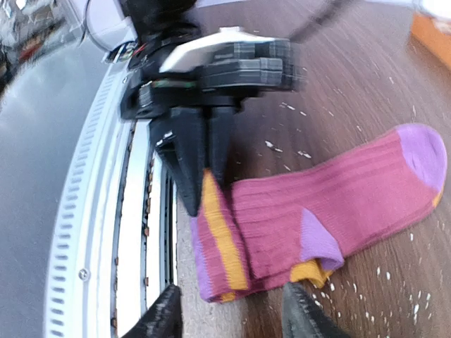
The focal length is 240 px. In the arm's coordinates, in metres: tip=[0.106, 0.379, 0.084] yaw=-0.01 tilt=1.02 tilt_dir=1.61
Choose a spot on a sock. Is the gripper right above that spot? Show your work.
Sock: at (301, 221)
Spot straight below the gripper: (241, 302)
Error right in the picture ≈ 0.045 m
Error up in the picture ≈ 0.053 m
Picture right, in the arm's axes = (cos(yaw), sin(yaw)) = (cos(-0.01), sin(-0.01)) = (1.000, -0.010)
Picture up, in the arm's axes = (-sin(yaw), cos(yaw)) = (0.010, 1.000)
Move = error right × picture right + error up × picture up = 0.045 × (1.000, -0.010) + 0.053 × (0.010, 1.000) = (0.046, 0.053) m
Target = tip + move = (0.106, 0.379) + (0.046, 0.053) = (0.152, 0.432) m
Distance to move = √(0.046² + 0.053²) = 0.070 m
Lined up (within 0.02 m)? 0.070 ≥ 0.02, so no
